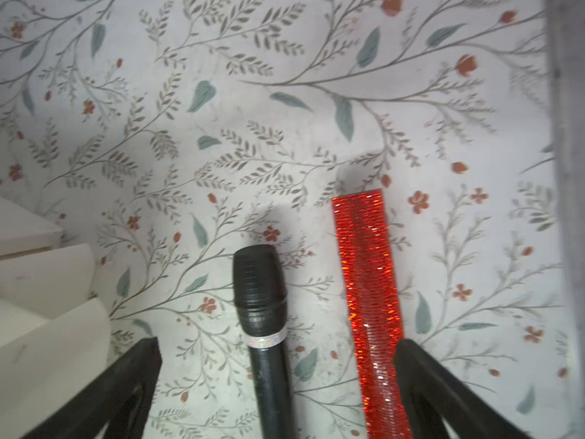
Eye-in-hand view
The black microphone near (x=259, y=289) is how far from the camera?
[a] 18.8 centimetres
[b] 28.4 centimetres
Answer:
[a]
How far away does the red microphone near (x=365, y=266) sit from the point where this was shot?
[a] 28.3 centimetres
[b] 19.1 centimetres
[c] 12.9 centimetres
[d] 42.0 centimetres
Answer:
[b]
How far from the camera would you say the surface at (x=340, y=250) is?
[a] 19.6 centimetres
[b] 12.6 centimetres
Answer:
[a]
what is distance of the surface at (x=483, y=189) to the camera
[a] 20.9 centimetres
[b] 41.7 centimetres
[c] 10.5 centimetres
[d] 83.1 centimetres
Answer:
[a]
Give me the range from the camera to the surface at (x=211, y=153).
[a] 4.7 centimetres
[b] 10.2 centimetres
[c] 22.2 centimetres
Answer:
[c]
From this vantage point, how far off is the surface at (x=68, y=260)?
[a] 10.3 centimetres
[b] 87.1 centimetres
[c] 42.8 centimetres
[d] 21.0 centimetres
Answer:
[d]
